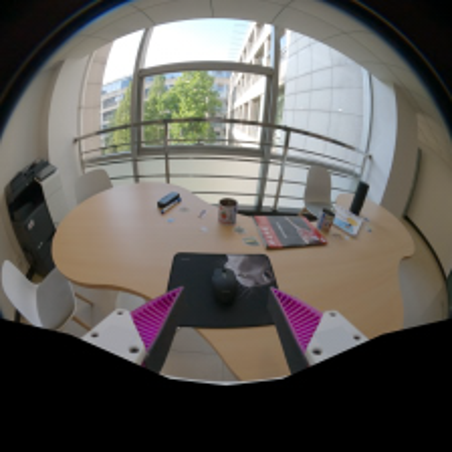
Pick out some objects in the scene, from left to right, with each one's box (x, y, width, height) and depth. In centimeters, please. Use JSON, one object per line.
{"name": "white chair", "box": [75, 170, 38, 34], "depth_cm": 111.9}
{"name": "white chair", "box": [115, 293, 32, 18], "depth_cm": 110.6}
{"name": "black mouse pad", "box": [167, 252, 109, 77], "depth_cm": 48.2}
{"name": "black computer mouse", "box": [212, 268, 26, 37], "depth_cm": 42.1}
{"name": "patterned mug", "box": [218, 198, 20, 26], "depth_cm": 65.8}
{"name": "red magazine", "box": [254, 216, 73, 32], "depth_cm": 68.0}
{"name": "white chair", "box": [305, 165, 26, 53], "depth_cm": 157.9}
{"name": "patterned mug", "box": [317, 208, 18, 24], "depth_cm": 68.2}
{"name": "black cylindrical bottle", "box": [351, 182, 18, 34], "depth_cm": 81.3}

